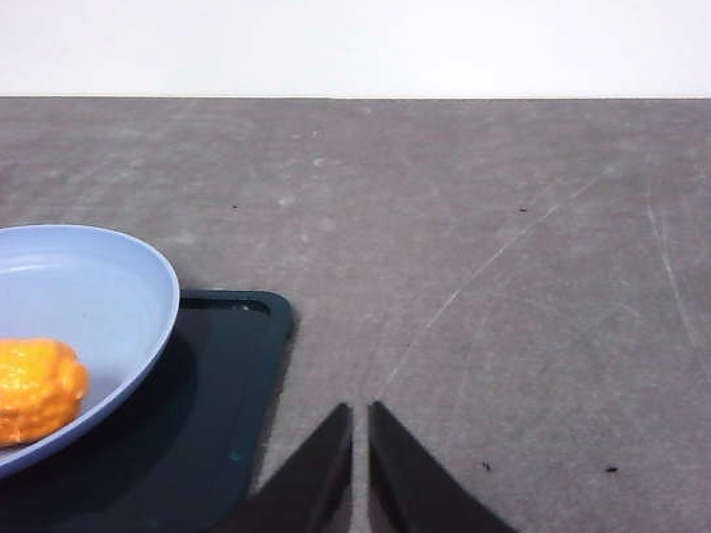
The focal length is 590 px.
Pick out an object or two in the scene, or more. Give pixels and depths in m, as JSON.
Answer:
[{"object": "plate", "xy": [71, 294], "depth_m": 0.355}]

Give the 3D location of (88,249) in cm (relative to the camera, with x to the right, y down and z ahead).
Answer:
(-16.5, -1.1, 36.9)

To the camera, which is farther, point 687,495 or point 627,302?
point 627,302

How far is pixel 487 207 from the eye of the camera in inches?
18.18

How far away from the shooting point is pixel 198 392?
0.290 metres

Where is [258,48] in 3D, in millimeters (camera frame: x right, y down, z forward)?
(-108, -244, 669)

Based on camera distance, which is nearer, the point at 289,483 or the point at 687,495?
the point at 289,483

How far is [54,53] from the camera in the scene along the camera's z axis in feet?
2.249

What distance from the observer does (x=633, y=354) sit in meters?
0.313

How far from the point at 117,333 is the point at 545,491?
22.9 centimetres

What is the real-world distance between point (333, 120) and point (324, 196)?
18.7 cm

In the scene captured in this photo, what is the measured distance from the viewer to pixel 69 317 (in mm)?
338

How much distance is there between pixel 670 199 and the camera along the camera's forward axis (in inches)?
18.39

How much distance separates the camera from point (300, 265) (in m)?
0.394

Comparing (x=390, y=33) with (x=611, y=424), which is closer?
(x=611, y=424)

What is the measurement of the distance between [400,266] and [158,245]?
17.2 centimetres

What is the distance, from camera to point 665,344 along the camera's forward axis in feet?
1.050

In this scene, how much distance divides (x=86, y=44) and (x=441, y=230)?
495mm
